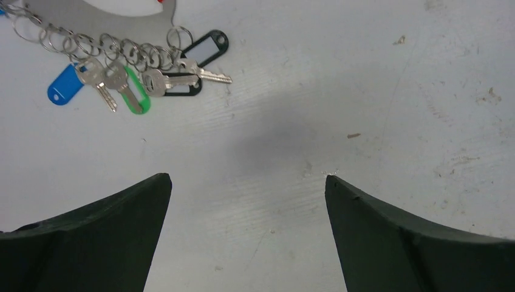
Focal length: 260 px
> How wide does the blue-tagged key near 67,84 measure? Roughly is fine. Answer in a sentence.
The physical width of the blue-tagged key near 67,84 comes out to 1in.
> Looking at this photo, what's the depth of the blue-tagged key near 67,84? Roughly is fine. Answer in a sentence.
The estimated depth of the blue-tagged key near 67,84 from the camera is 10in.
